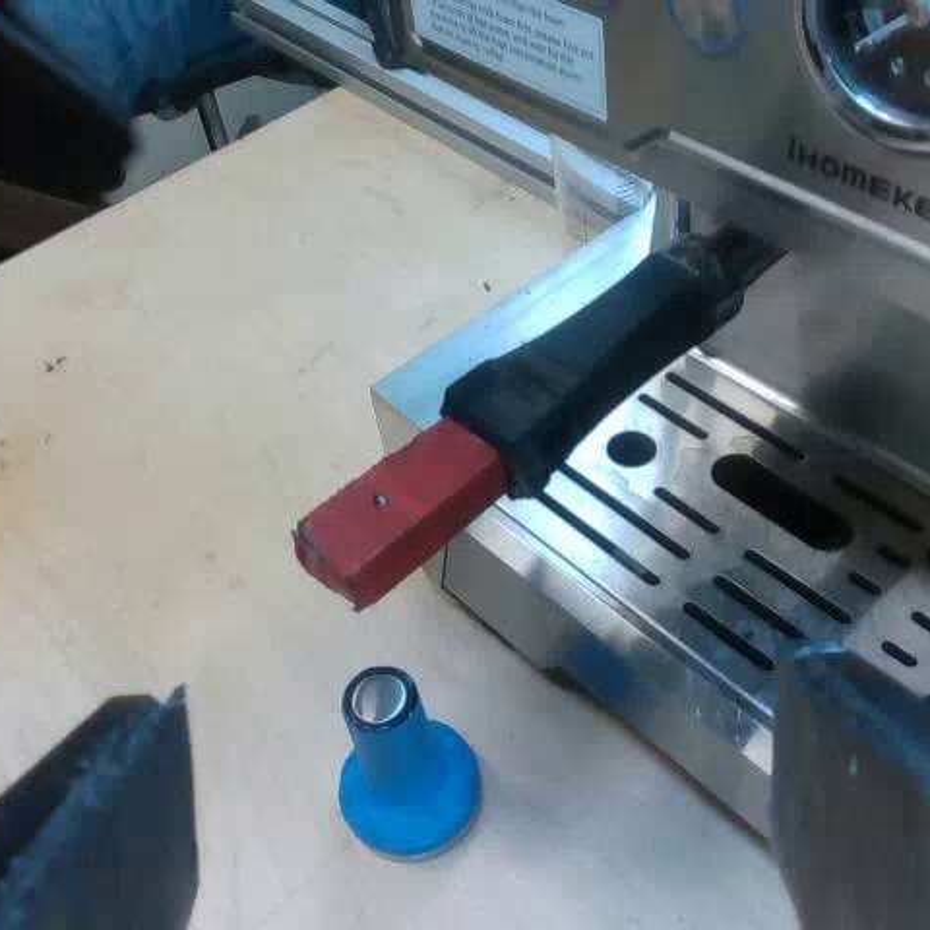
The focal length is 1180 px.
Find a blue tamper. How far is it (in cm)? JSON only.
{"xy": [400, 770], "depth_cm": 39.1}
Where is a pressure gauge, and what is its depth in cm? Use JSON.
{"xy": [923, 59], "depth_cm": 20.8}
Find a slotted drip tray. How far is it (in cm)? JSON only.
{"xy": [748, 562], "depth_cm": 41.2}
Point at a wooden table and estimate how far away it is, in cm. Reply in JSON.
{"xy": [109, 446], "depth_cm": 57.0}
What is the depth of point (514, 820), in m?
0.420
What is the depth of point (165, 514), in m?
0.537
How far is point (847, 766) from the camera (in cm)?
9.7
